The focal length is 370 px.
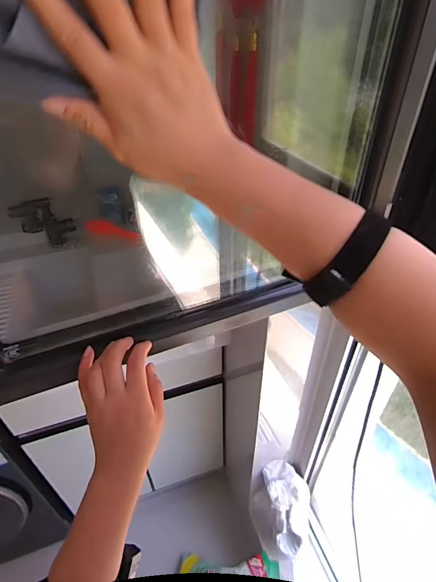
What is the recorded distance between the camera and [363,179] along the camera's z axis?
41.9cm

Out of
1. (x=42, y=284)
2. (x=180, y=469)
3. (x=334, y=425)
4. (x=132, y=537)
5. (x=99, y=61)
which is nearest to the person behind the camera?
(x=99, y=61)

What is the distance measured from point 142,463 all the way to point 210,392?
1.055m

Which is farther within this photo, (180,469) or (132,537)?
(180,469)

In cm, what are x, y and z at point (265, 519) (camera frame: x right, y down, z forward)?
(14.1, 67.8, 111.3)

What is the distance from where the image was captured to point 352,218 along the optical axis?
0.838ft

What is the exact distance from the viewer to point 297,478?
40.74 inches

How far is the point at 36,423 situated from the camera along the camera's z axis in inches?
37.16

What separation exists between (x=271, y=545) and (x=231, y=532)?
0.782ft

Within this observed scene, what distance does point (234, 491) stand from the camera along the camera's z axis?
1339mm

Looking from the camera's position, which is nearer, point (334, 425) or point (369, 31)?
point (369, 31)

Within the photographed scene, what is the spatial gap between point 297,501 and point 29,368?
89.7cm

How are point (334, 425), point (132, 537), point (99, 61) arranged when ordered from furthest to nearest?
1. point (132, 537)
2. point (334, 425)
3. point (99, 61)

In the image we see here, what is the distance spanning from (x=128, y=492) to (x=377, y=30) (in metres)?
0.509

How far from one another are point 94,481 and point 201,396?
105.8cm

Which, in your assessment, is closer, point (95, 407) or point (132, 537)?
point (95, 407)

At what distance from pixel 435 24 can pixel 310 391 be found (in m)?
0.718

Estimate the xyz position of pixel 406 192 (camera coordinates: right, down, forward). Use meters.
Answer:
(0.258, -0.135, 0.513)

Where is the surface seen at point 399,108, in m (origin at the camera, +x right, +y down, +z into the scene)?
(0.178, -0.179, 0.368)

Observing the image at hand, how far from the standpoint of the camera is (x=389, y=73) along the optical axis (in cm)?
34.6

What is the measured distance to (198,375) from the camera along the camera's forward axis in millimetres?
1050

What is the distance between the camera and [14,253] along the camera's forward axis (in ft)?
3.549

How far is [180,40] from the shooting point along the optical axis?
253 millimetres
